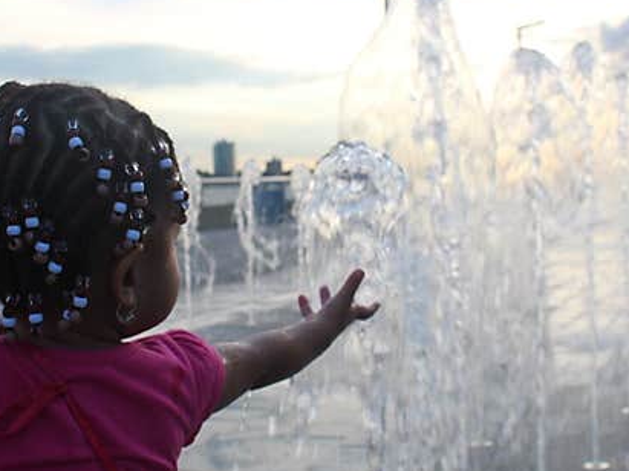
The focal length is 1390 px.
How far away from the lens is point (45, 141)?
163cm

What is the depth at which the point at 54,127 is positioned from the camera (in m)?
1.64

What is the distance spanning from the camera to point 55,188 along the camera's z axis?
63.9 inches

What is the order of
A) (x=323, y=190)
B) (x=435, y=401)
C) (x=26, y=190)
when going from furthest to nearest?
(x=435, y=401), (x=323, y=190), (x=26, y=190)

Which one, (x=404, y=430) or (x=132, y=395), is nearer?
(x=132, y=395)

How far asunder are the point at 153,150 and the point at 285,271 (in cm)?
1992

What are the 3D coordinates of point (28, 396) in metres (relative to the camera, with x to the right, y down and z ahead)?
(-0.34, 0.19, 1.64)

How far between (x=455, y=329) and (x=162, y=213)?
6.19 metres

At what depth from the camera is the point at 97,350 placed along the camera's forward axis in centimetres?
173

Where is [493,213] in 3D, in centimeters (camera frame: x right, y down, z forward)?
(129, -16, 1001)

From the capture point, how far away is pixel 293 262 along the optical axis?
23.4 m

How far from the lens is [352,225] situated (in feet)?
19.5

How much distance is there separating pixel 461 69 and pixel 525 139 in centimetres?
163

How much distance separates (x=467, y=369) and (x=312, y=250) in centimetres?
245

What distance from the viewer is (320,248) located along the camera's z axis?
6405 mm

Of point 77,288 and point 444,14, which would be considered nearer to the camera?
point 77,288

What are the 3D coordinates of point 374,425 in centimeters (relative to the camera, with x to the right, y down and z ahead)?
(26, 84, 616)

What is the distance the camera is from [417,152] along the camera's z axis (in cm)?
742

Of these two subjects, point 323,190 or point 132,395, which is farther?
point 323,190

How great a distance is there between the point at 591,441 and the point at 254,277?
13.4 metres

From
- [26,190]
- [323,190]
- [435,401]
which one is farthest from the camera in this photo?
[435,401]

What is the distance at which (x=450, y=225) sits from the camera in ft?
25.4

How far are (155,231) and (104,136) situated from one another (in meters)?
0.14
